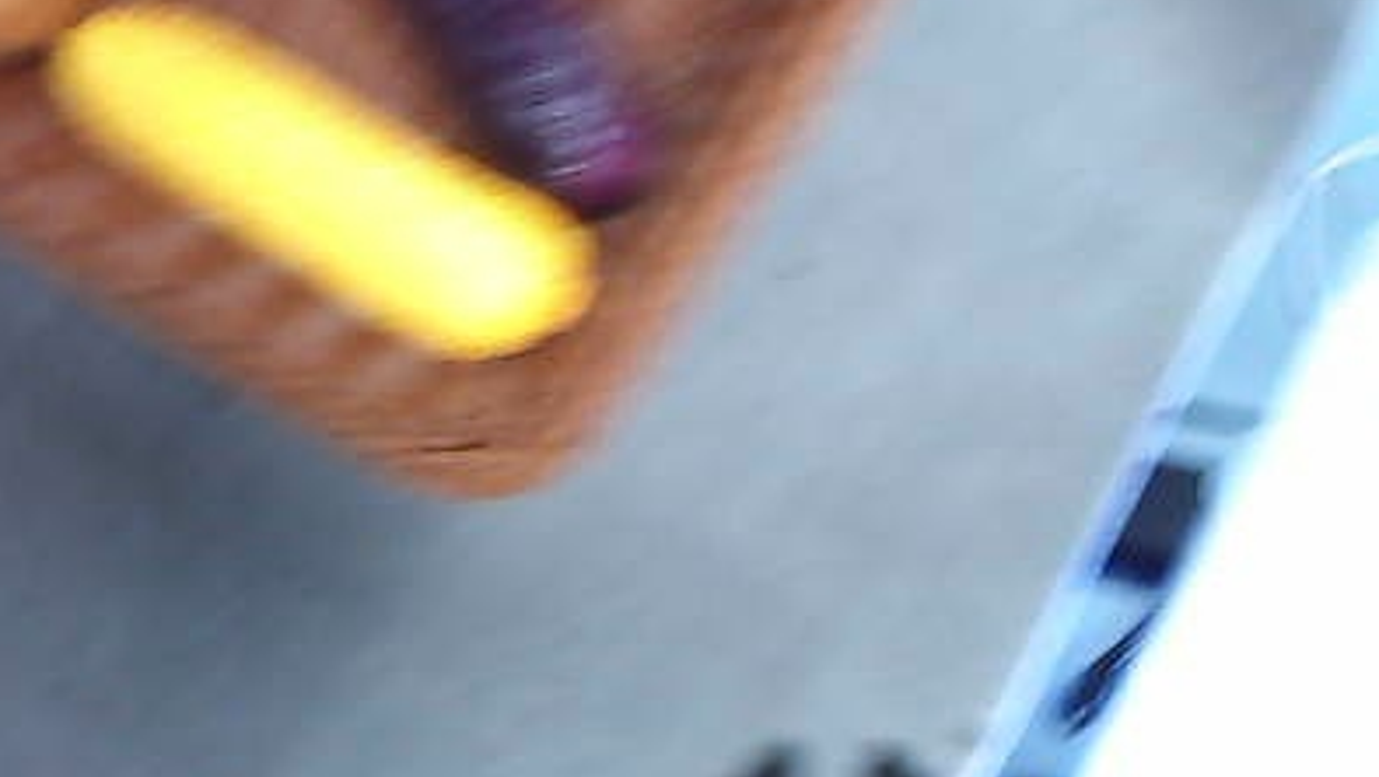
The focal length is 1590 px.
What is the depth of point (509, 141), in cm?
40.8
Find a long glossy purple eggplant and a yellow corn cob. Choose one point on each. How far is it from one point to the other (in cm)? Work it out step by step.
Long glossy purple eggplant: pixel (537, 82), depth ~ 40.4 cm
Yellow corn cob: pixel (442, 250), depth ~ 37.9 cm
Offset in the image plane ~ 5.0 cm
Depth offset = 40.4 - 37.9 = 2.5 cm
Total distance = sqrt(offset in the image plane**2 + depth offset**2) = sqrt(5.0**2 + 2.5**2) = 5.6 cm
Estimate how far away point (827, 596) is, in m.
0.488
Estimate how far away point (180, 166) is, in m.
0.378
